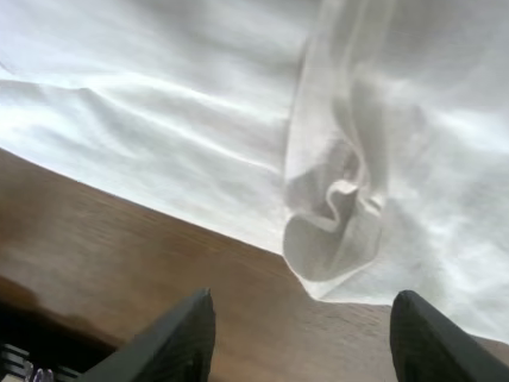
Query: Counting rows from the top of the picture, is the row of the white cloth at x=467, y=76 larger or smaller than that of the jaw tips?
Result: smaller
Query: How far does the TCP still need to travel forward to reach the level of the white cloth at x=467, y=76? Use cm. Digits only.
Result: 4.7
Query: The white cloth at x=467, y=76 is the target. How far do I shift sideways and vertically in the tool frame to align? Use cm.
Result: right by 5.1 and up by 4.7
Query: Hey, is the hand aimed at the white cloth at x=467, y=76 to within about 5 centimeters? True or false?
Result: false
